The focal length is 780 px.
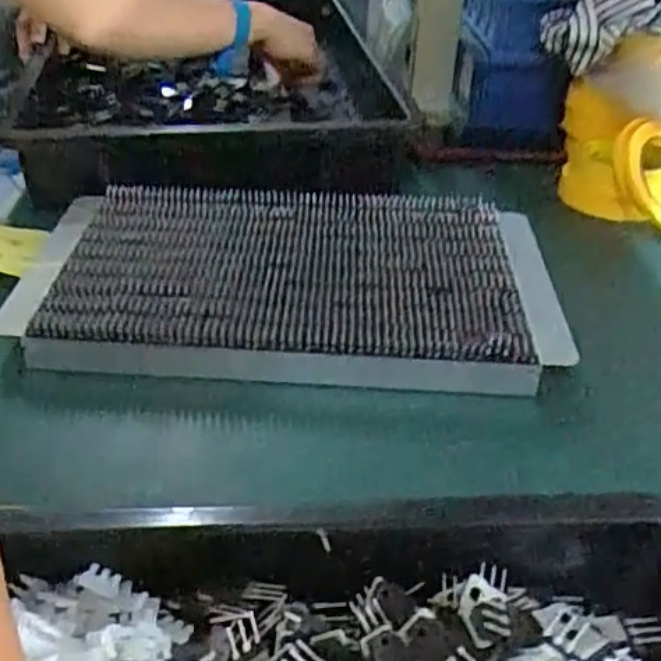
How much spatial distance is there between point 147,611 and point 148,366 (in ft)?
0.775

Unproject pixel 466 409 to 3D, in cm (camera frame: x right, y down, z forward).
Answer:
(8.7, 5.1, 50.7)

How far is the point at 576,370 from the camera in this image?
50.8cm

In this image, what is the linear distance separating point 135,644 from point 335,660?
2.91 inches

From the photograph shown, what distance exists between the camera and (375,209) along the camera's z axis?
662 millimetres

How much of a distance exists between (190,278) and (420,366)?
18.0cm

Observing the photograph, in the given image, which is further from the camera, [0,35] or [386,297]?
[0,35]

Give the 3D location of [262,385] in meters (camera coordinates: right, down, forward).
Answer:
(-0.045, 0.037, 0.512)

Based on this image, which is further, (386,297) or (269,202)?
(269,202)

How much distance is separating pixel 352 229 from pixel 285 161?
152 mm

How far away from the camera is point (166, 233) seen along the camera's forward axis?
0.602 meters

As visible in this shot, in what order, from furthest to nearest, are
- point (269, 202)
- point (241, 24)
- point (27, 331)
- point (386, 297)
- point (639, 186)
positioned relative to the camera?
1. point (241, 24)
2. point (639, 186)
3. point (269, 202)
4. point (386, 297)
5. point (27, 331)

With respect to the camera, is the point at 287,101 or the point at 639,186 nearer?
the point at 639,186

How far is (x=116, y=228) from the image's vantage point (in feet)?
2.037

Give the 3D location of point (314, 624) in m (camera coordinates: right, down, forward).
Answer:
(-0.007, 0.117, 0.305)

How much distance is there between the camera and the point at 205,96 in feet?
2.848

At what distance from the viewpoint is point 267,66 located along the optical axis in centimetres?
90.9

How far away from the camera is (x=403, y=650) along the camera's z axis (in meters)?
0.287

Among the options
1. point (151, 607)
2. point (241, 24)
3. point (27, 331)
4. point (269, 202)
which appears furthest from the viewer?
point (241, 24)

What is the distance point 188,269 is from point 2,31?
1.576 feet

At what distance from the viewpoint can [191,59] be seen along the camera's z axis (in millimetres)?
878

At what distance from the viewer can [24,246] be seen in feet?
2.057

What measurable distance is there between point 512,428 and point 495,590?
197 mm
